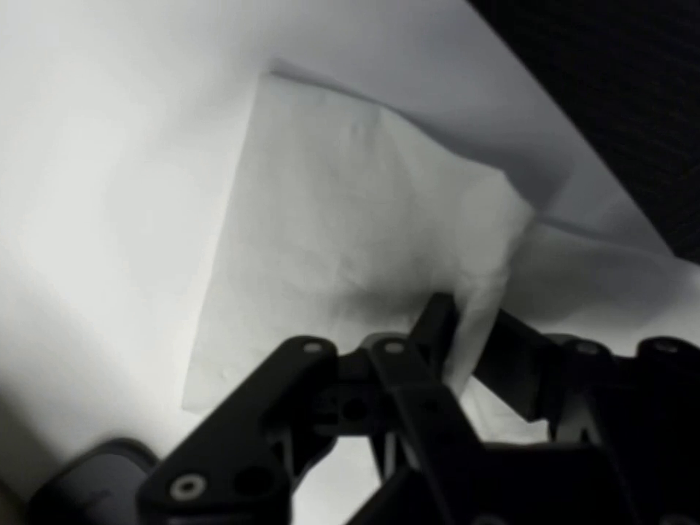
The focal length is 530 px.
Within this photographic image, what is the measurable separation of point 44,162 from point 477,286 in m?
0.13

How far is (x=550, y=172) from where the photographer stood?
0.508 ft

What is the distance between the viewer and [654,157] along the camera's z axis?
3.038 feet

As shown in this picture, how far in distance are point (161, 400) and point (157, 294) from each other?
37mm

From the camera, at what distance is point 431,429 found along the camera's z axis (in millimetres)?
91

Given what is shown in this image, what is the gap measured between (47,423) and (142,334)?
0.157 ft

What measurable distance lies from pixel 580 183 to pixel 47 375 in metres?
0.18

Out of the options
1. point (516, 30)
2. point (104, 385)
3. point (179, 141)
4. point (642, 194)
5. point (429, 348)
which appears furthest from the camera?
point (642, 194)

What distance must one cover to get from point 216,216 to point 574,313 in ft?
0.37

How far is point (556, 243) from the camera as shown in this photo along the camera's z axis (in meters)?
0.16

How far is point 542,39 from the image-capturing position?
2.877 ft

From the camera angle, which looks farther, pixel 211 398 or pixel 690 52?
pixel 690 52

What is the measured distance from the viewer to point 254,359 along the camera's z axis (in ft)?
0.57

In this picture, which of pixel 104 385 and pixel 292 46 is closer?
pixel 292 46

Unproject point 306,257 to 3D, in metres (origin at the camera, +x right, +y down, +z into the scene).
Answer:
(-0.013, -0.001, 0.161)

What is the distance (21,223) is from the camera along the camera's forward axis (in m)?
0.16

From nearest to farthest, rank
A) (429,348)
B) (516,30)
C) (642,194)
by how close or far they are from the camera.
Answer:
(429,348), (516,30), (642,194)

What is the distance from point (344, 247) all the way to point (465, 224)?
36mm

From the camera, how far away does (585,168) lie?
0.15m

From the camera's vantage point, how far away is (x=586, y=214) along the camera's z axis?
159 millimetres

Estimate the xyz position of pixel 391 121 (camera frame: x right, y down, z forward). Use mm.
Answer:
(12, -39, 149)

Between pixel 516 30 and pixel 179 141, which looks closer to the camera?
pixel 179 141

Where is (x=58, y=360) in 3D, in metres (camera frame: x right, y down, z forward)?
(-0.094, 0.032, 0.173)
